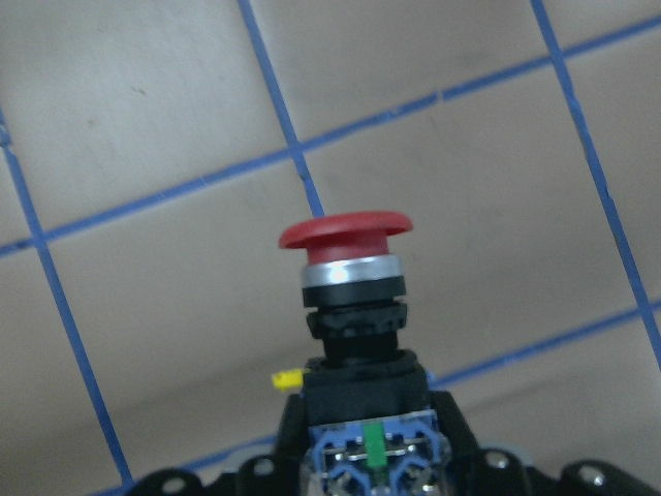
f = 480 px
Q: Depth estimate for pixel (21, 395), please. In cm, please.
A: approx. 41.8 cm
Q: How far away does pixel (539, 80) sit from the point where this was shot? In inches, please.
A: approx. 15.9 in
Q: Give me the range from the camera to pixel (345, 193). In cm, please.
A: approx. 40.8 cm
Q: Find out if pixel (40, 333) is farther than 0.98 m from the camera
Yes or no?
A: no
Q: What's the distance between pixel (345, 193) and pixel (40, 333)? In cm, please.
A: approx. 29.1 cm
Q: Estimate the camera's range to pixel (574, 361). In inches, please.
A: approx. 16.2 in
